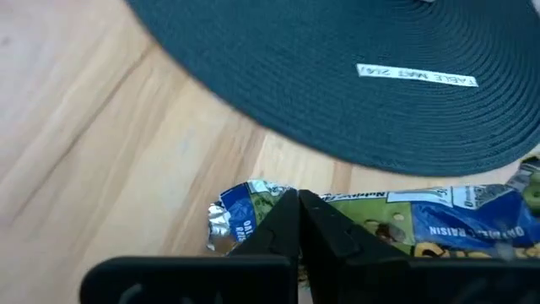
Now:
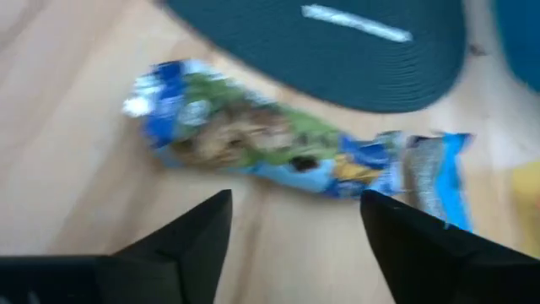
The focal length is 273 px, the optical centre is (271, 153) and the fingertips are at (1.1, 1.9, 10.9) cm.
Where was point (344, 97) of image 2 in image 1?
[409, 165]
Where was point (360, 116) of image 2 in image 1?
[433, 182]
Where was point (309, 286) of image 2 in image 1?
out of view
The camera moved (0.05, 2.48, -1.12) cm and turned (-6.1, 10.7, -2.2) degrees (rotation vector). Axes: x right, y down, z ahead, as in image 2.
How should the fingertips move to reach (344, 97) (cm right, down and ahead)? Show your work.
In image 1: (409, 165)
Lens distortion: small
Without the rotation = (409, 165) rotated by (6.1, -10.7, 2.2) degrees = (350, 140)
Shift in y = 140 - 97 = 43 px
Pixels from centre = 140 - 153 = -13 px
Depth = (focal length × move down - pixels from centre × move ahead) / shift = (273 × 2.48 - (-13) × (-1.12)) / 43 = (677.04 - 14.56) / 43 = 662.48 / 43 = 15.4 cm
Right of the camera = (x - centre x) × depth / focal length = (344 - 271) × 15.4 / 273 = 4.1 cm
Down from the camera = (y - centre y) × depth / focal length = (97 - 153) × 15.4 / 273 = -3.2 cm
From the fingertips = (right, down, depth) - fingertips = (4.1, -3.2, 15.4) - (1.1, 1.9, 10.9) = (3.0, -5.1, 4.5) cm
Between the fingers? no
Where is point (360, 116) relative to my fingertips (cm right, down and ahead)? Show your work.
In image 1: (433, 182)
Lens distortion: small
Without the rotation = (433, 182) rotated by (6.1, -10.7, 2.2) degrees = (369, 156)
Shift in y = 156 - 116 = 40 px
Pixels from centre = 156 - 153 = 3 px
Depth = (focal length × move down - pixels from centre × move ahead) / shift = (273 × 2.48 - 3 × (-1.12)) / 40 = (677.04 - (-3.36)) / 40 = 680.4 / 40 = 17.0 cm
Right of the camera = (x - centre x) × depth / focal length = (360 - 271) × 17.0 / 273 = 5.5 cm
Down from the camera = (y - centre y) × depth / focal length = (116 - 153) × 17.0 / 273 = -2.3 cm
From the fingertips = (right, down, depth) - fingertips = (5.5, -2.3, 17.0) - (1.1, 1.9, 10.9) = (4.4, -4.2, 6.1) cm
Between the fingers? no
